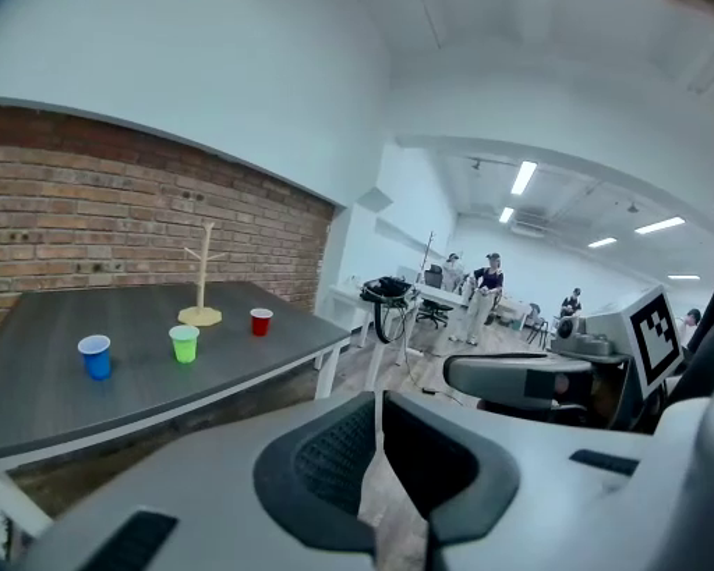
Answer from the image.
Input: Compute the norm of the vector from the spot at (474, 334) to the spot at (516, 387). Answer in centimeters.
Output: 375.1 centimeters
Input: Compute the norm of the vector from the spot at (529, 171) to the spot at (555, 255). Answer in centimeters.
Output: 361.8 centimeters
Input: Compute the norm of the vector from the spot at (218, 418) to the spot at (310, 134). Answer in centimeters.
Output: 187.9 centimeters
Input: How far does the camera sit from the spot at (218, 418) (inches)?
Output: 42.5 inches
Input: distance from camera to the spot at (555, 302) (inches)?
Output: 168.7 inches
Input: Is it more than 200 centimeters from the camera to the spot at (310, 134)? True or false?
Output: false
